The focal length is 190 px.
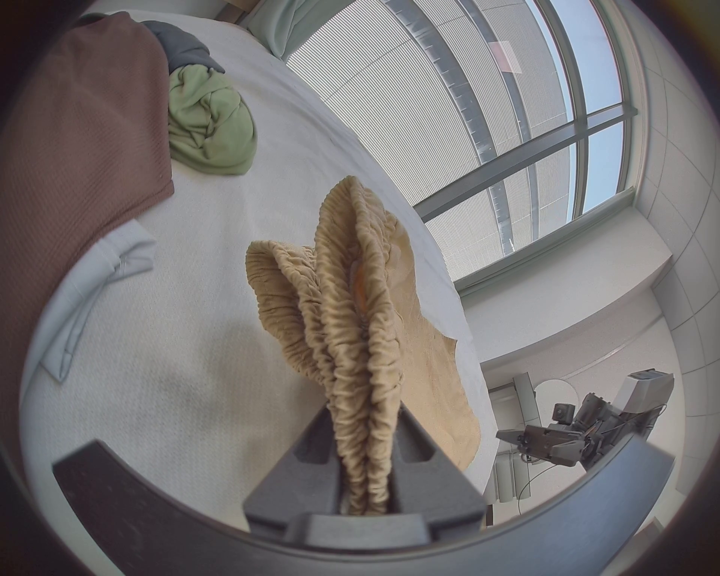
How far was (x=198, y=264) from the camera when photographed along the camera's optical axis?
9.6 centimetres

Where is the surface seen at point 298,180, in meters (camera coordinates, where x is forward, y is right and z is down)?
(0.217, -0.077, -0.135)

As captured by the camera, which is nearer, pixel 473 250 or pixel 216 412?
pixel 216 412

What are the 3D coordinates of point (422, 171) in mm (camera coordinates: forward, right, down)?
(1168, 426, -796)

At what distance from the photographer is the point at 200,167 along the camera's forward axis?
0.360 feet

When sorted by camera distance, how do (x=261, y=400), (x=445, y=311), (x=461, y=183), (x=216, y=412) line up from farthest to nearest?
(x=461, y=183) → (x=445, y=311) → (x=261, y=400) → (x=216, y=412)

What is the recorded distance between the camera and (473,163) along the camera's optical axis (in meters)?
1.118

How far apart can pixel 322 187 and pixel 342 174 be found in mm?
128

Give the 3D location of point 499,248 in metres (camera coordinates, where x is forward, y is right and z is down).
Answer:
(1.609, 1.350, -0.385)

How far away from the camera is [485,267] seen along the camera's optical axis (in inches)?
68.85

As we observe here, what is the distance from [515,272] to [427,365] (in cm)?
204.1

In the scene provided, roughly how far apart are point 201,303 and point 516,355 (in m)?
2.423

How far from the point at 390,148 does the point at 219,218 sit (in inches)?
48.81

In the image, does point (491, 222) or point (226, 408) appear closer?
point (226, 408)

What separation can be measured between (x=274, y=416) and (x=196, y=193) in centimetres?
16.1

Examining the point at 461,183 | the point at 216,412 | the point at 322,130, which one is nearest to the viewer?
the point at 216,412

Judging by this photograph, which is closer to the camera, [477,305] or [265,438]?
[265,438]

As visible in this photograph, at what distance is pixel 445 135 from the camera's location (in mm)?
956

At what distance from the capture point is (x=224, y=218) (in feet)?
0.397

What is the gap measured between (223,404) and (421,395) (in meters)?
0.219

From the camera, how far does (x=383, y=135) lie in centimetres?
95.0

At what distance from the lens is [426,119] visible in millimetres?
871
